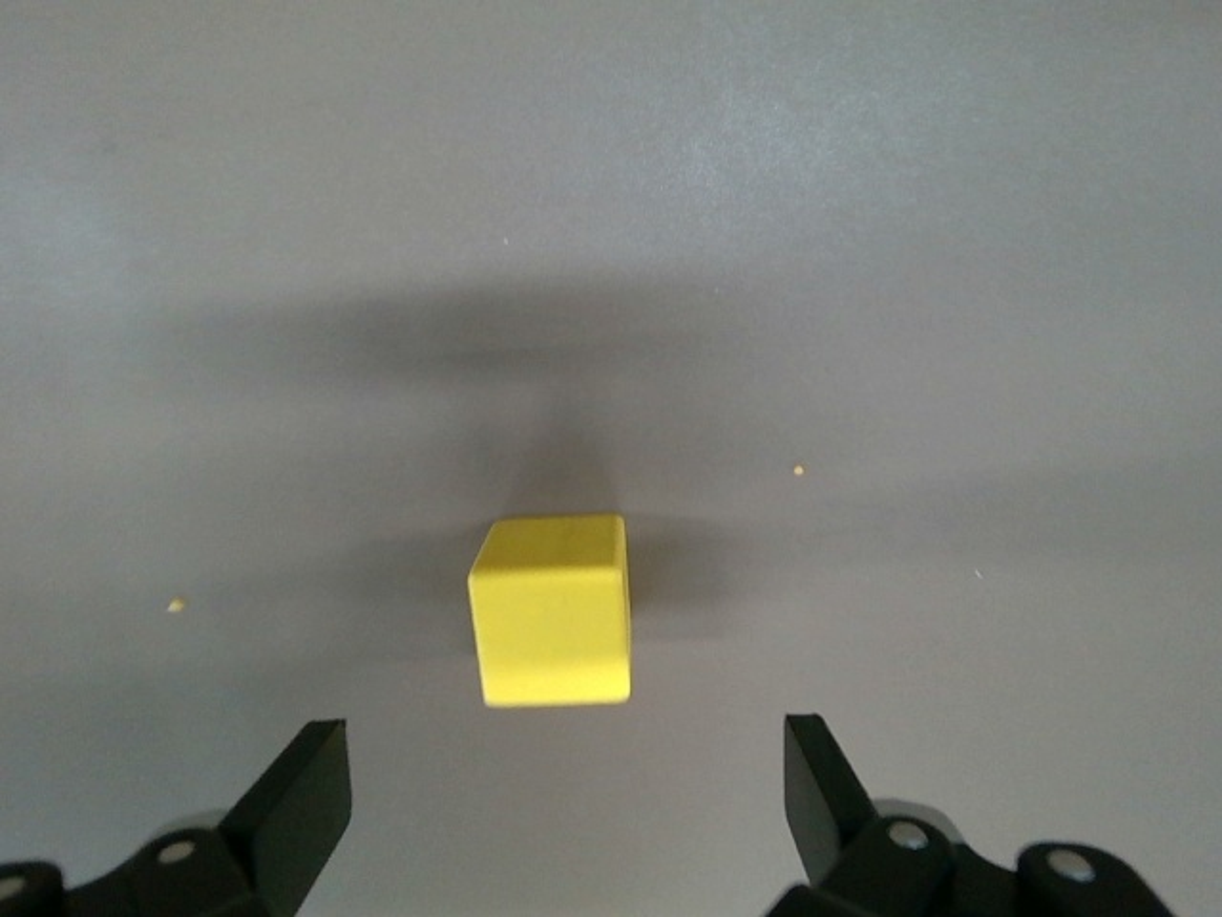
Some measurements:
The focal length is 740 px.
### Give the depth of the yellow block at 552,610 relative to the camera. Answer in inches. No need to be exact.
The camera sees the yellow block at 552,610 at a depth of 9 inches.

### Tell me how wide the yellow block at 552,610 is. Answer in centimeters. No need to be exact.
To grasp the yellow block at 552,610, the gripper must open about 5 centimeters.

